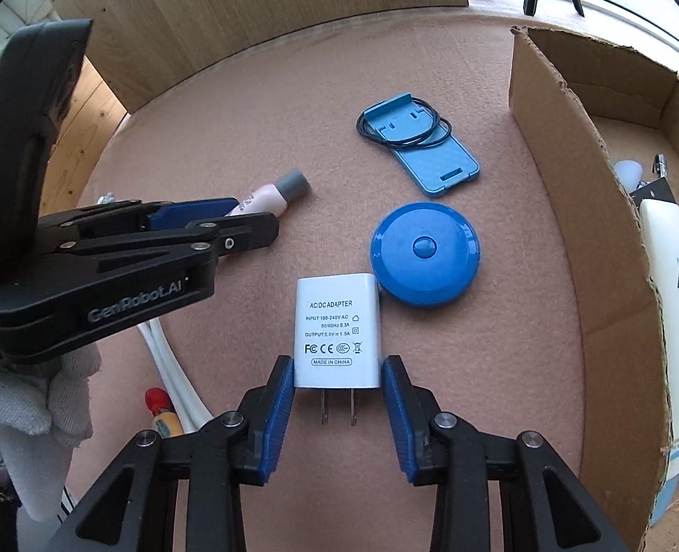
Query: is pixel (373,434) behind pixel (225,499) depth-wise
Result: yes
Query: What's the difference between how far pixel (322,389) is and how far pixel (247,465) is from the camera?
Result: 5.7 centimetres
Query: Report the point-to-point distance between pixel (370,437) and pixel (368,45).
Result: 28.9 centimetres
Query: What is the distance between the camera and pixel (368,45)?
Result: 20.3 centimetres
Query: What is the distance between pixel (142,244) and pixel (373,434), measured point to point?
Result: 11.5 centimetres
Query: Pixel (142,244) nearer to the lens than pixel (370,437)?
Result: yes
